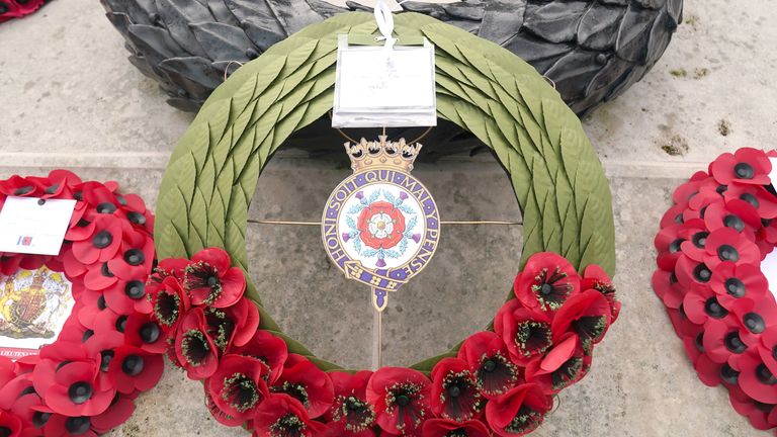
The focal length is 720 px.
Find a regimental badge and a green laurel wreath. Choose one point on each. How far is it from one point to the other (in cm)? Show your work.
Regimental badge: pixel (381, 219), depth ≈ 74.9 cm
Green laurel wreath: pixel (462, 101), depth ≈ 77.2 cm
Difference in the image plane ≈ 15.4 cm
Depth difference = 77.2 − 74.9 = 2.3 cm
Straight-line distance = √(difference in the image plane² + depth difference²) = √(15.4² + 2.3²) = 15.6 cm
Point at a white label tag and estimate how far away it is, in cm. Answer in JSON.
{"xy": [384, 86], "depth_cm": 77.2}
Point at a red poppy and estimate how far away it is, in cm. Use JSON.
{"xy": [237, 388], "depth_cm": 66.6}
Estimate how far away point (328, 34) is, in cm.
81.3
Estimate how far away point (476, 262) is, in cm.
95.5
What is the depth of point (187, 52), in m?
0.888
